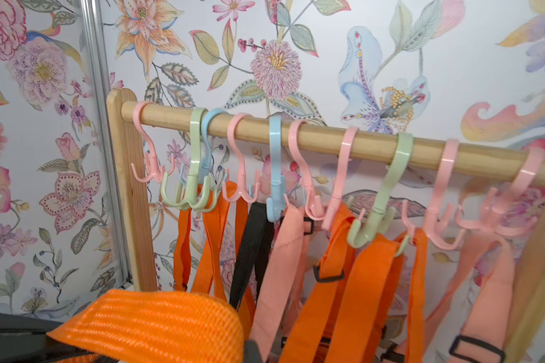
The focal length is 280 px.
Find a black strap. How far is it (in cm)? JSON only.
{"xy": [259, 229], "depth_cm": 37.9}
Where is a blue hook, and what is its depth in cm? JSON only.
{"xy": [276, 201], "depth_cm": 36.5}
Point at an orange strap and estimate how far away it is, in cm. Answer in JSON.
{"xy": [303, 340], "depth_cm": 34.1}
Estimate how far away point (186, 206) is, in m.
0.355
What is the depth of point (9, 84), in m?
0.577
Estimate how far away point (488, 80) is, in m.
0.385
